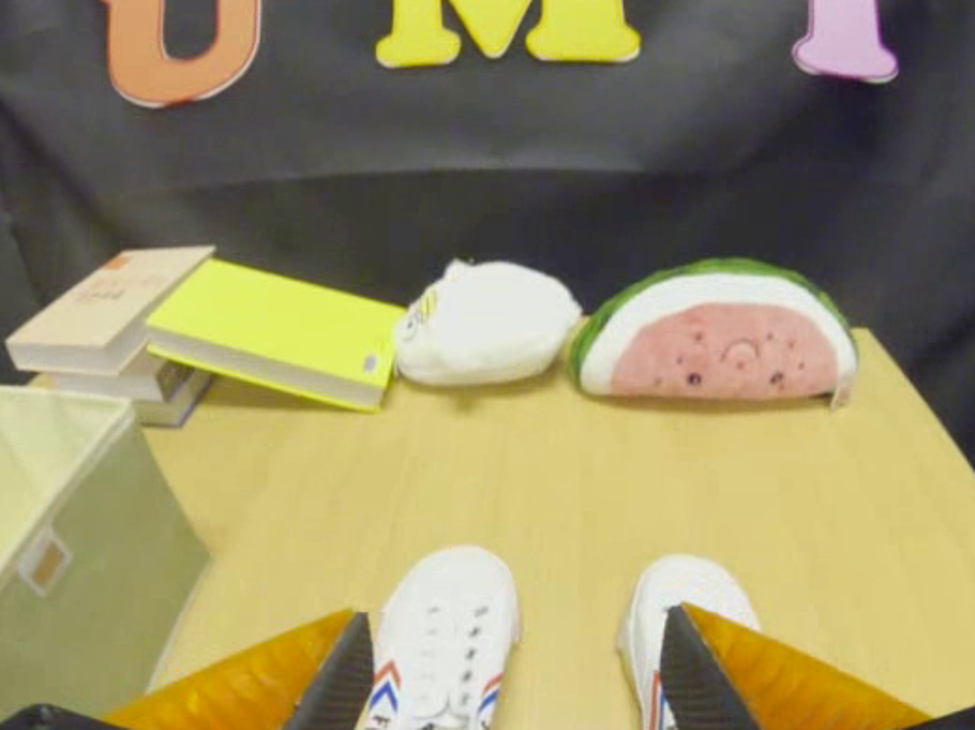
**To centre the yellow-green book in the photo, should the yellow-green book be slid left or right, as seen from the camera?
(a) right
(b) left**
(a) right

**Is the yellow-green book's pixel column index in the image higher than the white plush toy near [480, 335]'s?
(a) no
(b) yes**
(a) no

